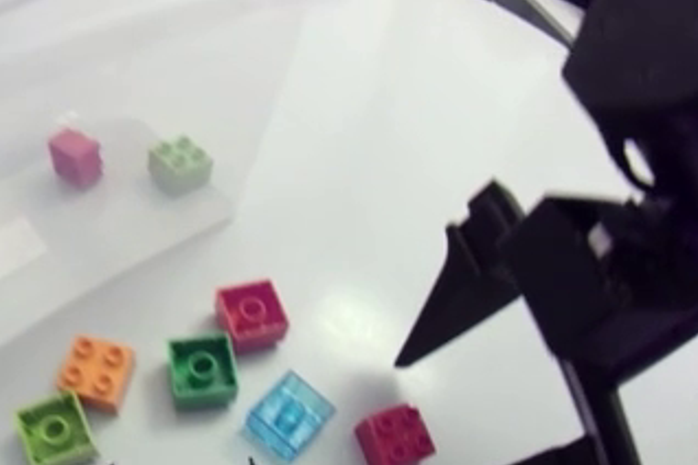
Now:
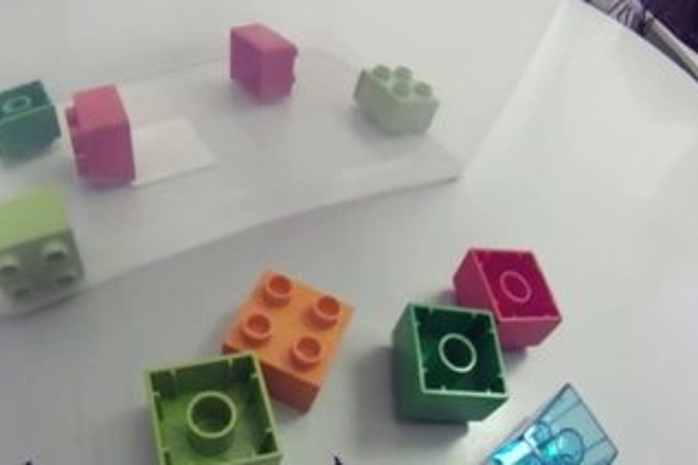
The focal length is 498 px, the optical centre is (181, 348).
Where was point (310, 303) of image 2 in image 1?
[104, 353]
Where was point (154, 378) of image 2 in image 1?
[21, 415]
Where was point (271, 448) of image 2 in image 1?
[89, 442]
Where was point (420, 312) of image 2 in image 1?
[175, 345]
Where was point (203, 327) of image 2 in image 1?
[50, 373]
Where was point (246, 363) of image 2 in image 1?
[69, 397]
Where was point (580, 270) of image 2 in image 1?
[335, 270]
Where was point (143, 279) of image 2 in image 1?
[10, 347]
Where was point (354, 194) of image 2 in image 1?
[143, 255]
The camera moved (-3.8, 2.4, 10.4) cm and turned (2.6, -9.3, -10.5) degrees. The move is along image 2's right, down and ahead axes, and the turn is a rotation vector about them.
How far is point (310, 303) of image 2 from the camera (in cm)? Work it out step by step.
Same point in image 1: (104, 353)
Lens distortion: small
Corrected for the turn = (104, 353) rotated by (-2.6, 9.3, 10.5) degrees = (183, 369)
Disparity in x = 183 - 310 = -127 px
Pixels from centre = 183 - 181 = 2 px
Depth = (focal length · move right - pixels from centre · move ahead) / disparity = (498 · (-3.8) - 2 · 10.4) / (-127) = (-1892.4 - 20.8) / (-127) = -1913.2 / (-127) = 15.1 cm
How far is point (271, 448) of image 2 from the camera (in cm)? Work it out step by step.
Same point in image 1: (89, 442)
Lens distortion: small
Corrected for the turn = (89, 442) rotated by (-2.6, 9.3, 10.5) degrees = (153, 453)
Disparity in x = 153 - 271 = -118 px
Pixels from centre = 153 - 181 = -28 px
Depth = (focal length · move right - pixels from centre · move ahead) / disparity = (498 · (-3.8) - (-28) · 10.4) / (-118) = (-1892.4 - (-291.2)) / (-118) = -1601.2 / (-118) = 13.6 cm
